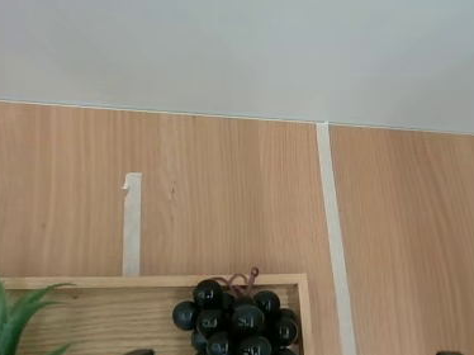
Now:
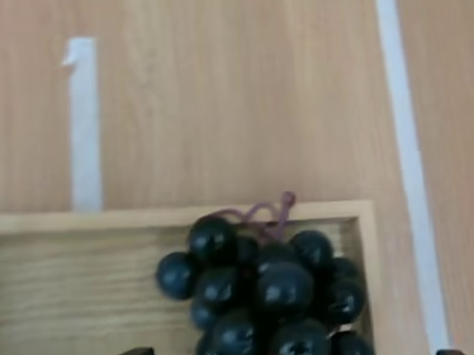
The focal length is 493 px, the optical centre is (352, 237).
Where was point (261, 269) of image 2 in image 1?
[235, 309]
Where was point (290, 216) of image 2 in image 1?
[255, 282]
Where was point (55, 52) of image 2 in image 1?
[117, 181]
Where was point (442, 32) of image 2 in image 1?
[361, 167]
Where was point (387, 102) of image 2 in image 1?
[322, 212]
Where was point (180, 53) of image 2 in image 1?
[192, 182]
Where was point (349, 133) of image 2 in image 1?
[296, 232]
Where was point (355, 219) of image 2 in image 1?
[296, 285]
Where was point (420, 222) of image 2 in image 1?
[341, 289]
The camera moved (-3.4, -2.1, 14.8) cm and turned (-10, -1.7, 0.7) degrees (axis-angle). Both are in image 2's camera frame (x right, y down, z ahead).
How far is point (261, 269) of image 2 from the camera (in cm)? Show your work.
In image 1: (235, 309)
Lens distortion: small
With the camera's turn undone = (235, 309) rotated by (10, 1.7, -0.7) degrees = (252, 224)
Shift in y = 224 - 269 = -45 px
Pixels from centre = 224 - 237 = -13 px
Depth = (focal length · move down - pixels from centre · move ahead) / shift = (493 · (-2.1) - (-13) · 14.8) / (-45) = (-1035.3 - (-192.4)) / (-45) = -842.9 / (-45) = 18.7 cm
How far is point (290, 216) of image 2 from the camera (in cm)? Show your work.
In image 1: (255, 282)
Lens distortion: small
With the camera's turn undone = (255, 282) rotated by (10, 1.7, -0.7) degrees = (270, 197)
Shift in x = 270 - 290 = -20 px
Pixels from centre = 270 - 352 = -82 px
Depth = (focal length · move right - pixels from centre · move ahead) / shift = (493 · (-3.4) - (-82) · 14.8) / (-20) = (-1676.2 - (-1213.6)) / (-20) = -462.6 / (-20) = 23.1 cm
